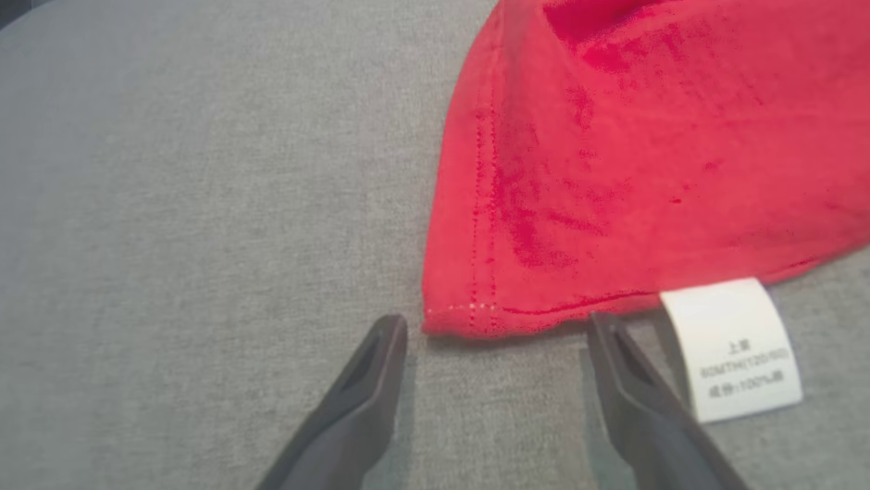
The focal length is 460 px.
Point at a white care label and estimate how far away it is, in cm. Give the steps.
Location: (738, 353)
Opposite edges: (715, 284), (753, 413)
Size in pixels = √((753 − 715)² + (413 − 284)²) = 134 px
Physical size ≈ 3.1 cm
Distance = focal length × physical size / size in pixels = 460 × 3.1 / 134 = 10.6 cm
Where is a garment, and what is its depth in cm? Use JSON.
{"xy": [738, 98], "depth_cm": 13.6}
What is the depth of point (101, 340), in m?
0.124
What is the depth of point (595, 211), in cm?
12.1
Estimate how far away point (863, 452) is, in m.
0.102
